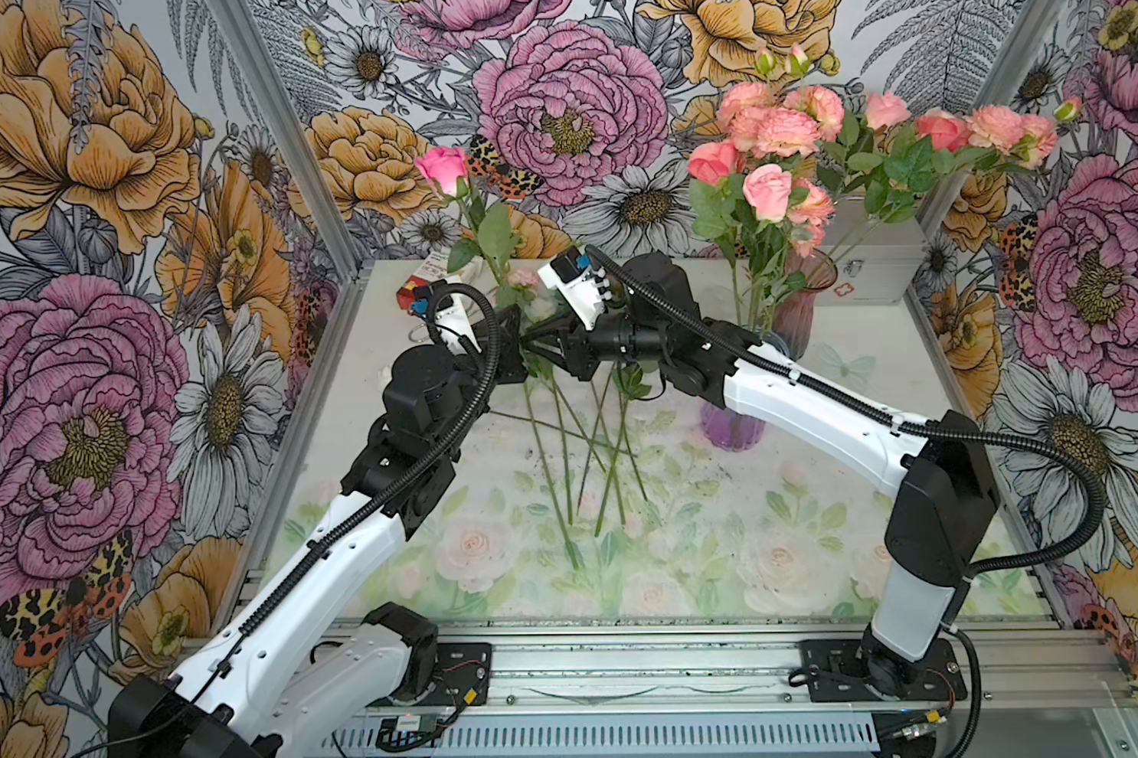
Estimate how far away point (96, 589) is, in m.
0.649
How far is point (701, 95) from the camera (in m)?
0.996
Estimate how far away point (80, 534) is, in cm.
62.7
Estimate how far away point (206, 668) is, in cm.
41.1
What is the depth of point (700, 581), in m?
0.830
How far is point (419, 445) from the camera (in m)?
0.570
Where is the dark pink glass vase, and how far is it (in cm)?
(795, 309), 98.2 cm
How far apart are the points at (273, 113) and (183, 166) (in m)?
0.231
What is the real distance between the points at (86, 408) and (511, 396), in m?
0.560
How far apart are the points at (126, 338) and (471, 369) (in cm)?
42.3
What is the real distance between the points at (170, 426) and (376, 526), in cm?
44.8
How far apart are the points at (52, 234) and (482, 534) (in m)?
0.624
